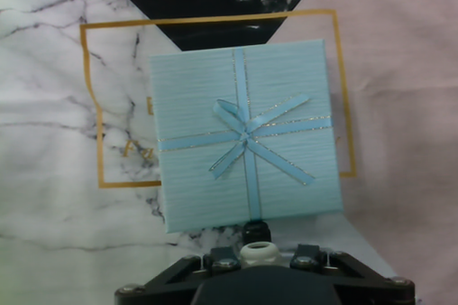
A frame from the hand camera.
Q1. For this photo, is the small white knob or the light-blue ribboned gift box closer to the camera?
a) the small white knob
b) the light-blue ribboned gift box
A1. a

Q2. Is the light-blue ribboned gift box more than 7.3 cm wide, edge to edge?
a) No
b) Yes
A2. b

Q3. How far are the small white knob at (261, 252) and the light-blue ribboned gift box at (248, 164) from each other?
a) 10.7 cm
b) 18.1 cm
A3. a

